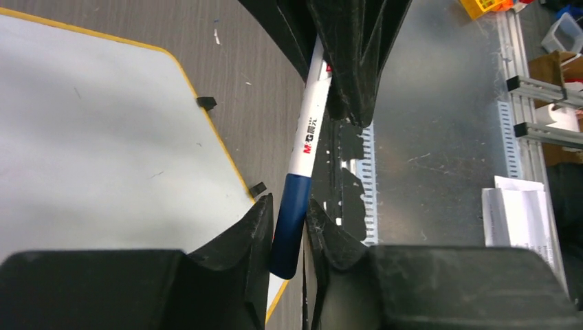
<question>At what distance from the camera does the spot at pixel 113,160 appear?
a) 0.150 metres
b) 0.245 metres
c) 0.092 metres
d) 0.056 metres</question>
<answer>b)</answer>
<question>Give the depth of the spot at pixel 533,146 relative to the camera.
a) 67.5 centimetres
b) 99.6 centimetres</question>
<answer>a)</answer>
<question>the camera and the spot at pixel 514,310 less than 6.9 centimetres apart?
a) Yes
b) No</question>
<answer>a)</answer>
